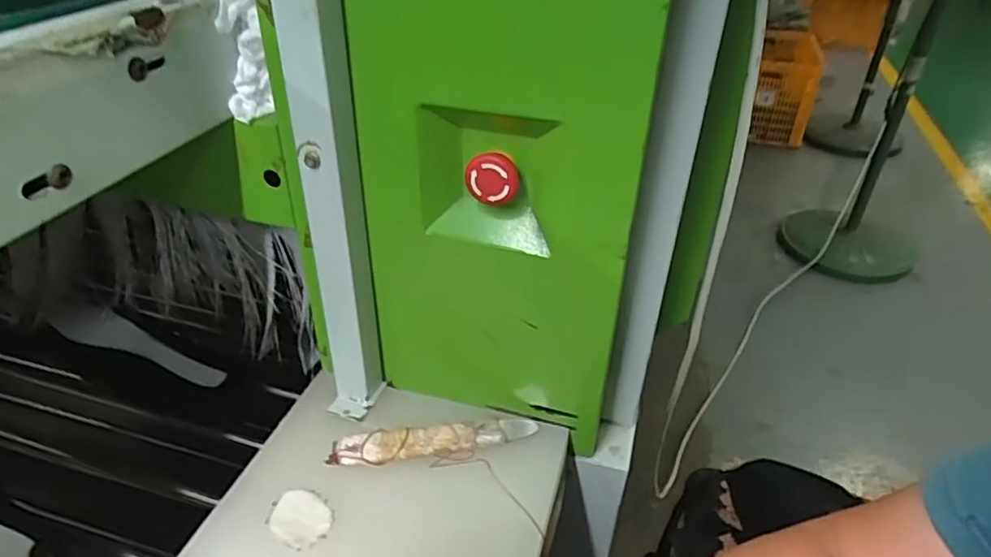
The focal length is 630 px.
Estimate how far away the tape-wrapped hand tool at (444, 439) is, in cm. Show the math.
Edges: (330, 451), (536, 432)
Physical span across the line of sight ~ 16.9 cm
Span in pixels = sqrt((536 - 330)**2 + (451 - 432)**2) = 207 px
Depth = focal length * physical span / span in pixels = 630 * 16.9 / 207 = 51.4 cm
